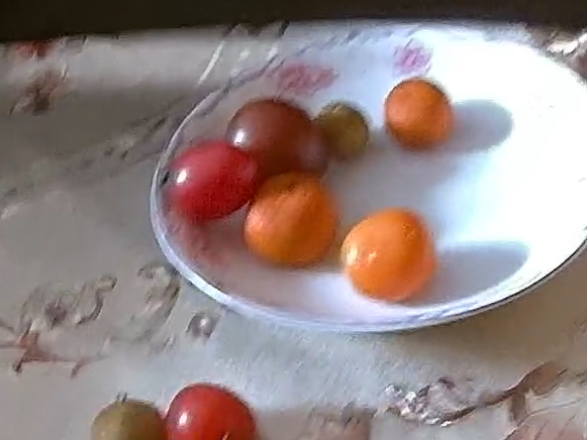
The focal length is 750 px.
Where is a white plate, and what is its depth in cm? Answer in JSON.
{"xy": [522, 184], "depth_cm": 29.0}
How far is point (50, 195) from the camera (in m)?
0.362
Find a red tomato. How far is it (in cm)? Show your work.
Pixel: (208, 421)
Edges: (167, 429), (256, 429)
Apparent size = 256 − 167 = 89 px
True size ≈ 2.8 cm
Depth = focal length × true size / apparent size = 750 × 2.8 / 89 = 23.6 cm
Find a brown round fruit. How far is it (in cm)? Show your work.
Pixel: (270, 129)
Edges: (245, 104), (310, 173)
Apparent size = √((310 − 245)² + (173 − 104)²) = 95 px
True size ≈ 3.9 cm
Depth = focal length × true size / apparent size = 750 × 3.9 / 95 = 30.8 cm
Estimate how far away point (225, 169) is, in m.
0.275
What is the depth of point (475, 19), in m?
0.366
